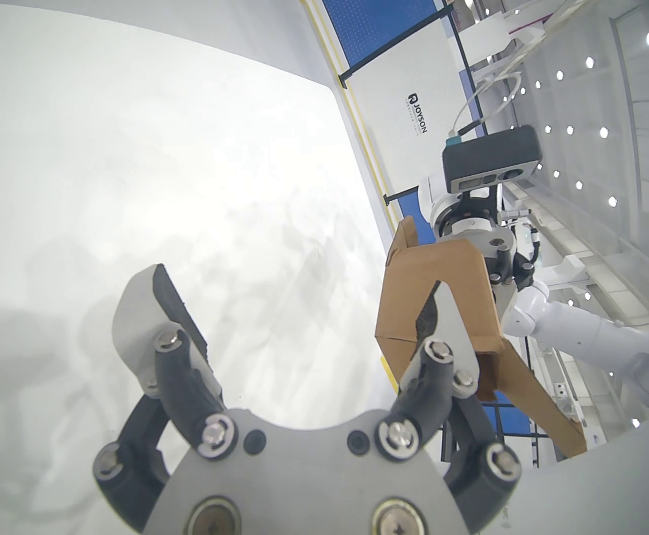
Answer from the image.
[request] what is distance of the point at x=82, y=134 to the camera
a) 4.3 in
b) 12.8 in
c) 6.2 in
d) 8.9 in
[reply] c)
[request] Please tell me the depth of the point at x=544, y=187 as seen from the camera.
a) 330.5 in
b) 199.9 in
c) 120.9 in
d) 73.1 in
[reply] b)
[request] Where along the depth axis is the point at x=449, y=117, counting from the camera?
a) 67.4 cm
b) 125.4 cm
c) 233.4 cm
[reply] c)
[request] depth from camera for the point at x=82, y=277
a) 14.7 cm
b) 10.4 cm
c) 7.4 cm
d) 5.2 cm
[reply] a)
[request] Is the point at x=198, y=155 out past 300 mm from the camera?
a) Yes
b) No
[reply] b)
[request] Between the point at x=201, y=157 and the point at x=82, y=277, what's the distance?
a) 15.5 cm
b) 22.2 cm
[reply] a)
